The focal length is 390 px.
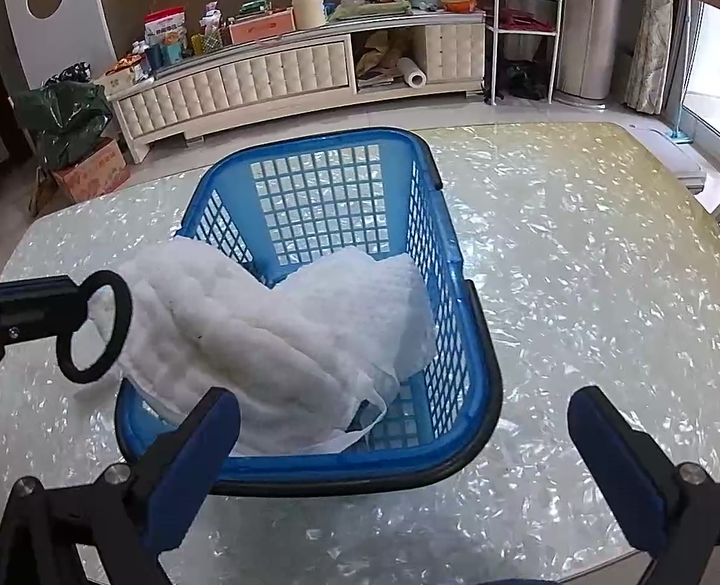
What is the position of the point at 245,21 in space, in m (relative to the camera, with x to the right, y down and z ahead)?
(-0.490, -1.054, 1.237)

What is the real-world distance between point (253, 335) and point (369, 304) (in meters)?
0.074

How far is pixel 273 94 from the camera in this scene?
1.514 meters

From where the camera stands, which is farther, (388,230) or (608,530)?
(388,230)

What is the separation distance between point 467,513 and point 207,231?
270mm

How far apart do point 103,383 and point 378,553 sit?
30.7 centimetres

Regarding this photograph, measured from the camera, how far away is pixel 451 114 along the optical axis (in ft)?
4.891

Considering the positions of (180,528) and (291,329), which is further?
(291,329)

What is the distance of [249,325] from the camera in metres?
0.201

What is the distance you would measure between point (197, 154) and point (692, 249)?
173.7cm

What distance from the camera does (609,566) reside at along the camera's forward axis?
175mm

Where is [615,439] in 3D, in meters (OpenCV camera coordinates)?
(0.059, 0.036, 0.073)

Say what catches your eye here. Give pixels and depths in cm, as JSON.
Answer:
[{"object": "white quilted cloth", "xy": [249, 327], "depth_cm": 19.9}, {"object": "pearly table", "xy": [595, 257], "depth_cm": 35.0}, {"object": "low cream cabinet", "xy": [275, 78], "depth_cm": 146.1}, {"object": "blue basket", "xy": [467, 353], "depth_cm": 16.2}]

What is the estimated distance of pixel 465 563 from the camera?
0.203 meters

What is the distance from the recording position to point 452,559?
0.207m

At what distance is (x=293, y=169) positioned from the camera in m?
0.314

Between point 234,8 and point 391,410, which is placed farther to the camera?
point 234,8

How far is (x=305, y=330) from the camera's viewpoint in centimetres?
21.6
